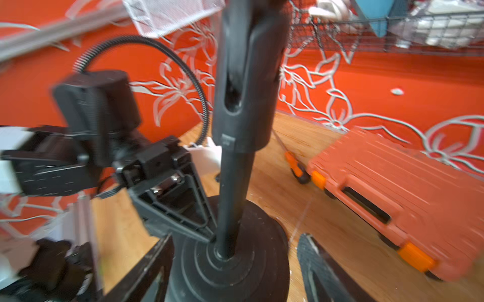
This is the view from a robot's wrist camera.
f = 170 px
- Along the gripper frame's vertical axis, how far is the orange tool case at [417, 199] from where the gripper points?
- Down by 128 mm
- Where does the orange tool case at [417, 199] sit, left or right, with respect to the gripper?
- Right
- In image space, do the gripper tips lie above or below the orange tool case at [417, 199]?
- Below
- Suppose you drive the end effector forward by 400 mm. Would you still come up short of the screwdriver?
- Nope
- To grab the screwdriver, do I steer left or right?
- Right
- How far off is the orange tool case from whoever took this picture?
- 306 mm
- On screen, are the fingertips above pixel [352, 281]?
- Yep
